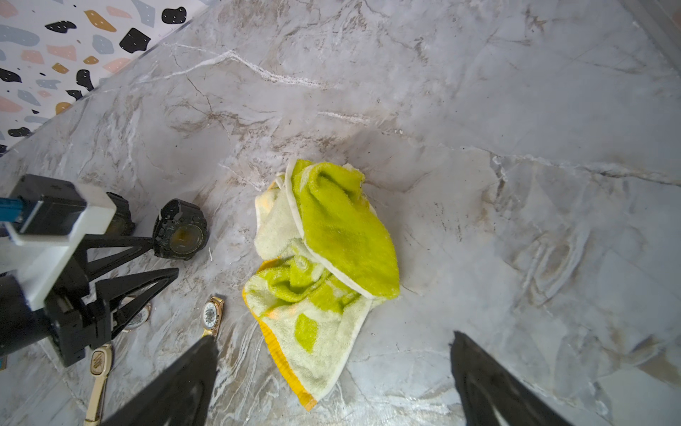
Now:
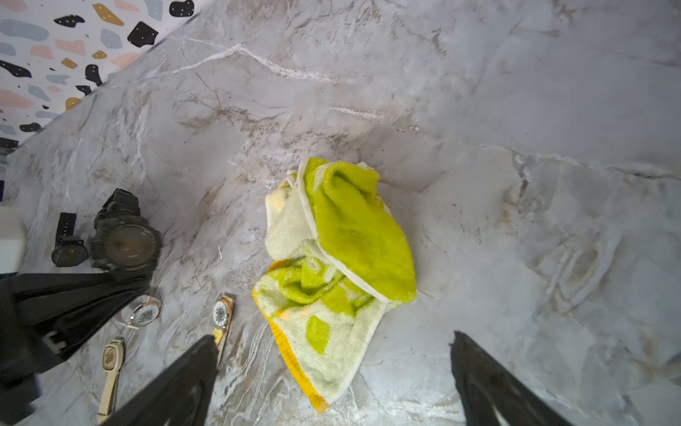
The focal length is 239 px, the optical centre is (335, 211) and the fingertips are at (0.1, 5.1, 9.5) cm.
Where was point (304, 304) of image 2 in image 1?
[292, 302]
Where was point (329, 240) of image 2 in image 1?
[315, 238]
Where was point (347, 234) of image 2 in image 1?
[333, 233]
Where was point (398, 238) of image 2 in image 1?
[382, 236]
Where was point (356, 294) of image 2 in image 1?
[342, 291]
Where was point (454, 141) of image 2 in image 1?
[436, 143]
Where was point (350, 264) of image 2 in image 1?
[336, 262]
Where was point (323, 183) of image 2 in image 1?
[308, 182]
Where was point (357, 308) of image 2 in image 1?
[344, 305]
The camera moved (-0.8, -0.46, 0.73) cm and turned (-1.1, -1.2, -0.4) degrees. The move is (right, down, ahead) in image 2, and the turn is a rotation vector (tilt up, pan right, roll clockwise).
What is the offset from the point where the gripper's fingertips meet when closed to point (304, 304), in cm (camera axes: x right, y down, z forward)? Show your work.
Same point in image 1: (292, 302)
Lens distortion: small
Corrected for the turn = (292, 302) rotated by (1.1, 1.2, 0.4) degrees = (297, 296)
Parallax in y = 296 − 304 = -8 px, too small to triangulate
Depth ≈ 24.0 cm
Right of the camera ≈ -3.1 cm
Down from the camera ≈ 8.7 cm
From the fingertips = (right, down, depth) − fingertips = (-3.1, 8.7, 24.0) − (0.1, 5.1, 9.5) = (-3.2, 3.6, 14.5) cm
Would closing now pinch that exact spot? no
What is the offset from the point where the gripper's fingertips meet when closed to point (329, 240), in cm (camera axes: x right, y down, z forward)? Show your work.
Same point in image 1: (315, 238)
Lens distortion: small
Corrected for the turn = (315, 238) rotated by (1.1, 1.2, 0.4) degrees = (320, 233)
Parallax in x = 320 − 329 = -9 px, too small to triangulate
Depth ≈ 19.8 cm
Right of the camera ≈ -0.5 cm
Down from the camera ≈ 2.2 cm
From the fingertips = (right, down, depth) − fingertips = (-0.5, 2.2, 19.8) − (0.1, 5.1, 9.5) = (-0.6, -2.9, 10.3) cm
Would closing now pinch that exact spot? no
